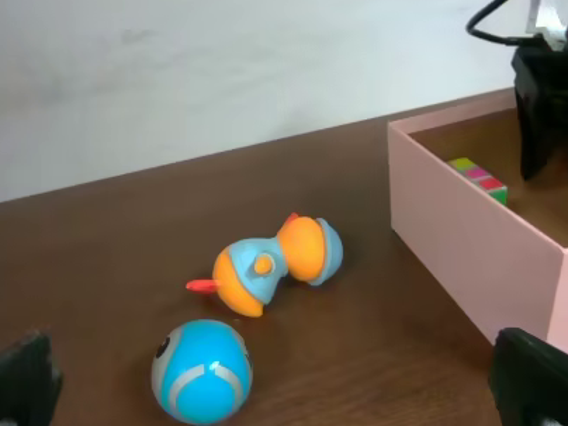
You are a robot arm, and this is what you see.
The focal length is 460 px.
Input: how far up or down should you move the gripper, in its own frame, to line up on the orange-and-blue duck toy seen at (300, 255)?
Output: It's 122 millimeters down in the gripper's frame.
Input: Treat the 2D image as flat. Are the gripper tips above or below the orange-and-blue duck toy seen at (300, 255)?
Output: The gripper tips appear below the orange-and-blue duck toy seen at (300, 255) in the 2D image.
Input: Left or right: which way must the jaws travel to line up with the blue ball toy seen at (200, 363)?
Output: I'm going with left.
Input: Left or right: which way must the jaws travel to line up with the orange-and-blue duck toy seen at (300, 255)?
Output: I'm going with right.
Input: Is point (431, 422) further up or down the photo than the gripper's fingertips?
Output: Point (431, 422) is further down in the photo.
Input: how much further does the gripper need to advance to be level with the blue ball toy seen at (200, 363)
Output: It's 113 millimeters.
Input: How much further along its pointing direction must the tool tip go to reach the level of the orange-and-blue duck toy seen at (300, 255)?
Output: Estimated 220 millimeters.
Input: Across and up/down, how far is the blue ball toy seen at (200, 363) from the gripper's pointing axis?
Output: Move the gripper 42 millimeters left and 121 millimeters down.
